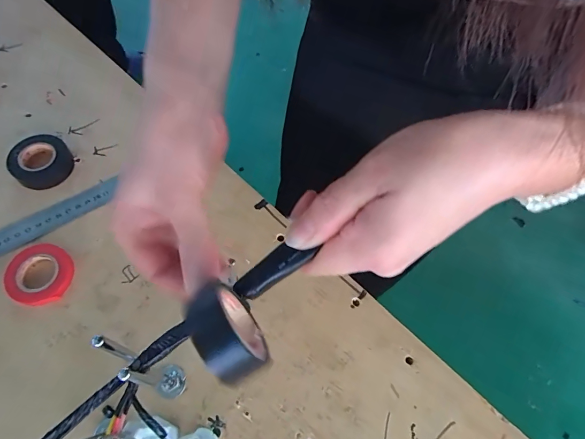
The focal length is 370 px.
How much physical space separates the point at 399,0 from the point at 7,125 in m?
0.510

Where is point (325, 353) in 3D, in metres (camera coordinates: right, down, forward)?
(0.028, 0.118, 0.328)

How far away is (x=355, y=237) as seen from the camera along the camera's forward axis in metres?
0.180

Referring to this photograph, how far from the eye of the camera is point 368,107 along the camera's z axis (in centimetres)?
55.4

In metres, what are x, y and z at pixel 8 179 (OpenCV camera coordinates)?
(-0.307, -0.043, 0.377)

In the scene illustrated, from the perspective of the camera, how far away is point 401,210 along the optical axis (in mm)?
172

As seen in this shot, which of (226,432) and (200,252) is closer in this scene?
(200,252)

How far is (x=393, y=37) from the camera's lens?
515 mm

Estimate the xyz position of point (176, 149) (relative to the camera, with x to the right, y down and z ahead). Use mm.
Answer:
(-62, -38, 192)

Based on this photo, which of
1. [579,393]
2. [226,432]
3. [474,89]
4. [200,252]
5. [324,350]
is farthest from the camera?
[579,393]

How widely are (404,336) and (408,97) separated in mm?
347

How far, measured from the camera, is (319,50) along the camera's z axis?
531 mm

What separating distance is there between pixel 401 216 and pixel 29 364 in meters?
0.329

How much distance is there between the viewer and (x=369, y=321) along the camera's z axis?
346 mm

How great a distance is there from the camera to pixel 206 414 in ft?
0.962

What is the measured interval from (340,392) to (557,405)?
1.055 m

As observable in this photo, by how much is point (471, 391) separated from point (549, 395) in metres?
0.968

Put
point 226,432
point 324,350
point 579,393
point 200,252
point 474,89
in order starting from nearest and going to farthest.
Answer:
point 200,252 < point 226,432 < point 324,350 < point 474,89 < point 579,393

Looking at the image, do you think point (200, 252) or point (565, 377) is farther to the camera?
point (565, 377)

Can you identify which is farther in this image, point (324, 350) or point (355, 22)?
point (355, 22)

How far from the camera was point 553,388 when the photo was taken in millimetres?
1069

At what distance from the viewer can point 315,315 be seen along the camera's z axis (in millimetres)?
341

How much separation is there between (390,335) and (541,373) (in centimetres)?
101.7
